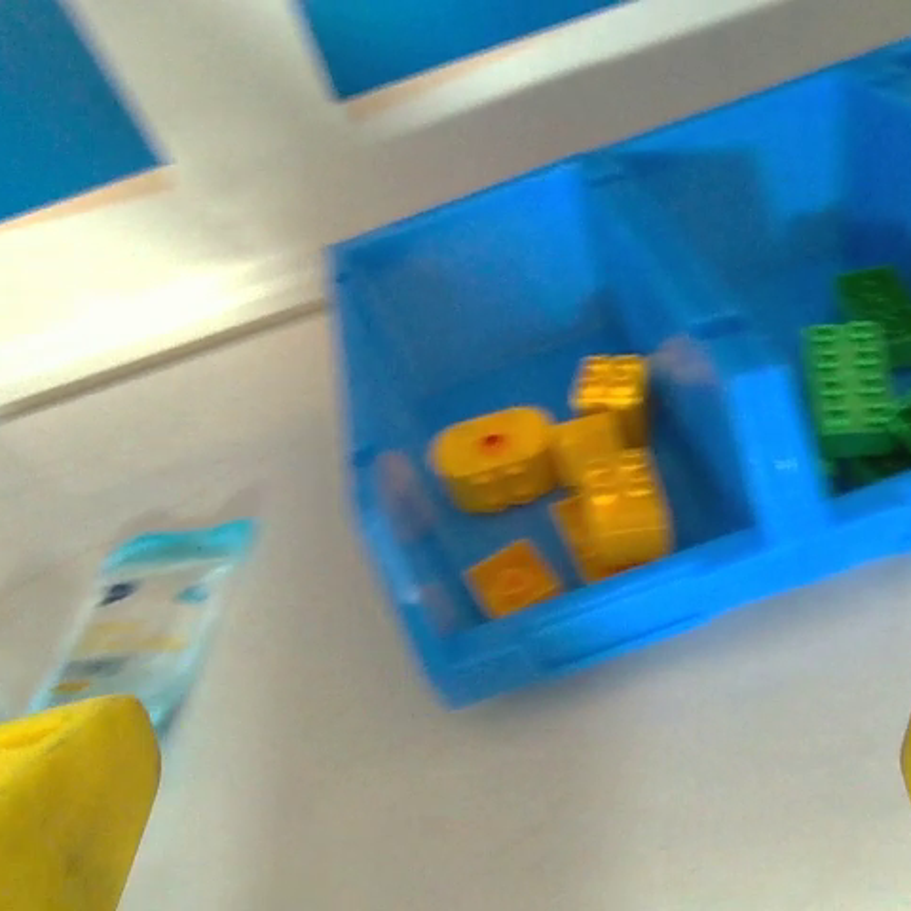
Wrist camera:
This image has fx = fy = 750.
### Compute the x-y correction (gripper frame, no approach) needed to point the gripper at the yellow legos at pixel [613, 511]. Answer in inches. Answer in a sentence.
The in-plane displacement from the gripper axis to the yellow legos at pixel [613, 511] amounts to 1.5in right and 3.5in down.

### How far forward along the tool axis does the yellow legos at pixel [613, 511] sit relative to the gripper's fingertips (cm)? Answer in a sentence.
The fingertips would come level with the yellow legos at pixel [613, 511] after a forward move of 20.8cm.

